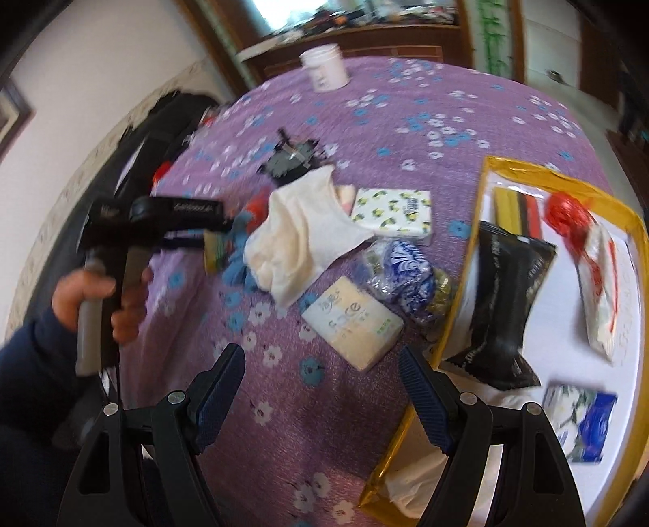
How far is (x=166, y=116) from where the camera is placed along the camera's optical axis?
1029 mm

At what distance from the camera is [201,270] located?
0.290m

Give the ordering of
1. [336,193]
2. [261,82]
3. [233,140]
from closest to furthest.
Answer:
1. [336,193]
2. [233,140]
3. [261,82]

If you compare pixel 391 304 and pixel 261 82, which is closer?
pixel 391 304

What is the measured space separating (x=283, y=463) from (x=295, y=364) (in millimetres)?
87

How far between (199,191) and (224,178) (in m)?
0.057

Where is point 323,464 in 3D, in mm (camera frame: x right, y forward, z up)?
(2, 149, -138)

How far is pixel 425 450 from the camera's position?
0.397 feet

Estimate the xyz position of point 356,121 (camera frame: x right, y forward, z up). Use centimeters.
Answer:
(5.9, 34.8, 26.2)

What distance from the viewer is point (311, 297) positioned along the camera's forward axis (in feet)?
0.729

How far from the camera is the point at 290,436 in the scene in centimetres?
16.8

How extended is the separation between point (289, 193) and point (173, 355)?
0.714 ft

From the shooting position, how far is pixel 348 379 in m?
0.179

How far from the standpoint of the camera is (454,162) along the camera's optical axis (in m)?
0.245

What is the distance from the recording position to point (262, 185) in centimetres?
32.7

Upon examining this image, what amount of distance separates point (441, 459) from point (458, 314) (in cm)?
10.5

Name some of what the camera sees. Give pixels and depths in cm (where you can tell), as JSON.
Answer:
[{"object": "black pouch", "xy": [503, 299], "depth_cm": 12.8}, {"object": "red ribbon ball", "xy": [568, 214]}, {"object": "pale tissue pack", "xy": [352, 321], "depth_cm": 18.0}, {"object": "lemon-print pack", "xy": [392, 213], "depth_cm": 20.8}, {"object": "gold-rimmed white tray", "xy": [560, 318]}, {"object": "white cloth", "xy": [307, 231], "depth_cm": 22.4}]

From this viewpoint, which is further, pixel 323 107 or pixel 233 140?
pixel 233 140
